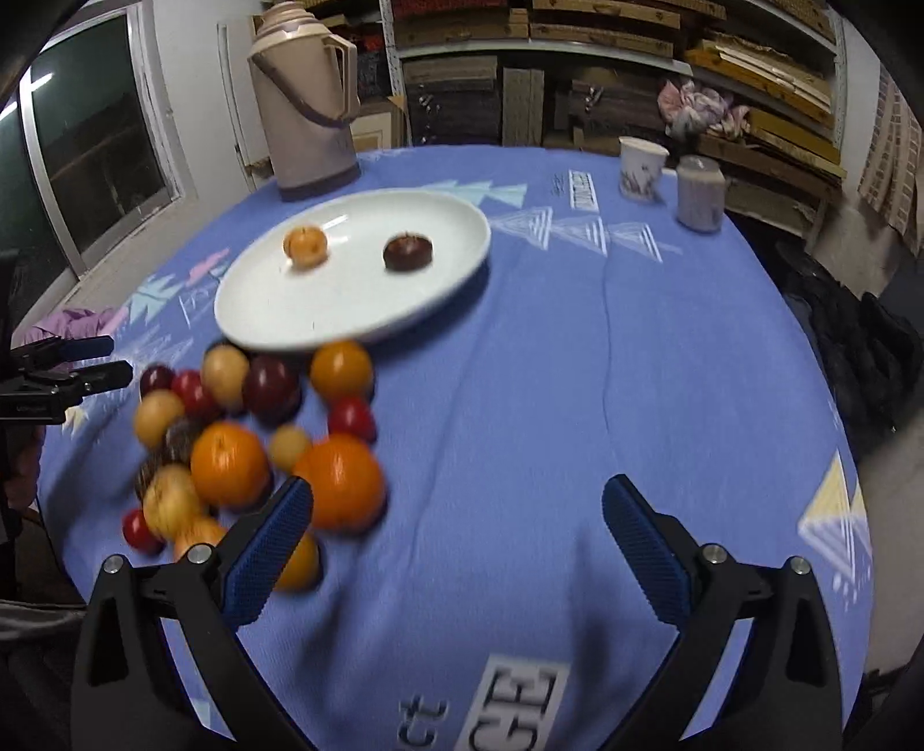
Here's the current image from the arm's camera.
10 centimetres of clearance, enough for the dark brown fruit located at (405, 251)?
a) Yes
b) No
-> a) Yes
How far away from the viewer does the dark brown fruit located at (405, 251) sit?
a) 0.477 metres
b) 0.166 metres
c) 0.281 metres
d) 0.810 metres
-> c) 0.281 metres
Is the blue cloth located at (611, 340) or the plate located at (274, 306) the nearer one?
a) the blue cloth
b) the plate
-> a) the blue cloth
